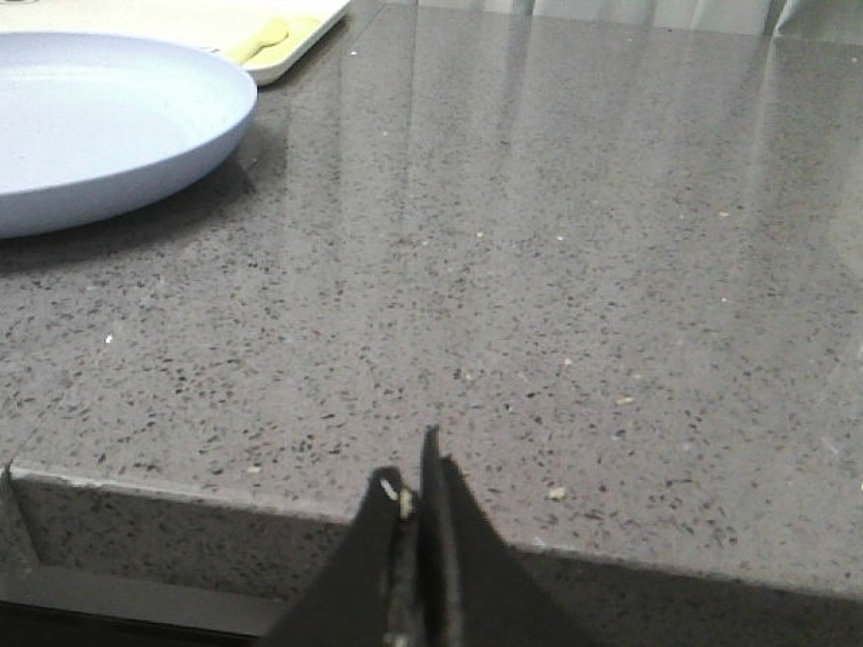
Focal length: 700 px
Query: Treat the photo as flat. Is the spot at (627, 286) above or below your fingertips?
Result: above
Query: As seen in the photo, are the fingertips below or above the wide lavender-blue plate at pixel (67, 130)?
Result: below
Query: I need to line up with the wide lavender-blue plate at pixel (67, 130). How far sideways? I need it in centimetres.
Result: 17.5 cm left
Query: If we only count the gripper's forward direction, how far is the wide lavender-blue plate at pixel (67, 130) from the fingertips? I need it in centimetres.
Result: ~27.2 cm
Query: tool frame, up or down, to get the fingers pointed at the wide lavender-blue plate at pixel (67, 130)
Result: up
